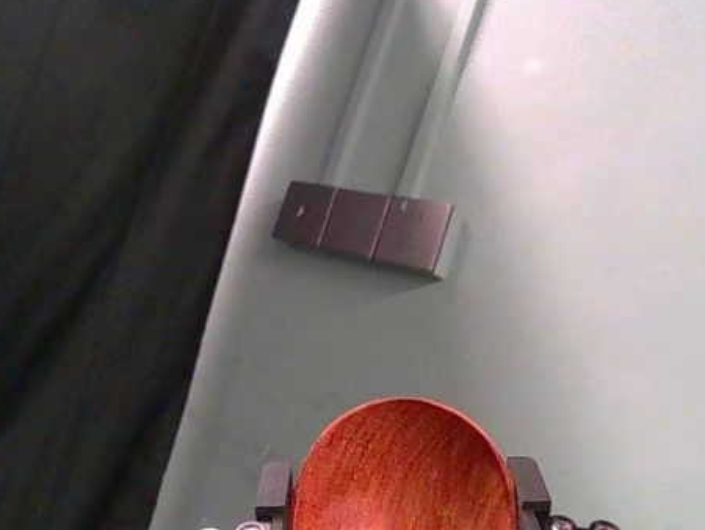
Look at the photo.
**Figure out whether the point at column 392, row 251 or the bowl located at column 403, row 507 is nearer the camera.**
bowl located at column 403, row 507

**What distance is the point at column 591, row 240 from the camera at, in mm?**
661

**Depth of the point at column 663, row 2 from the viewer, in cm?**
68.0

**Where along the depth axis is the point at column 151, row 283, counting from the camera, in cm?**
82.3

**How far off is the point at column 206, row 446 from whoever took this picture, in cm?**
87.1

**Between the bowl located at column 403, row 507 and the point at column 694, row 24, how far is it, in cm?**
69.2

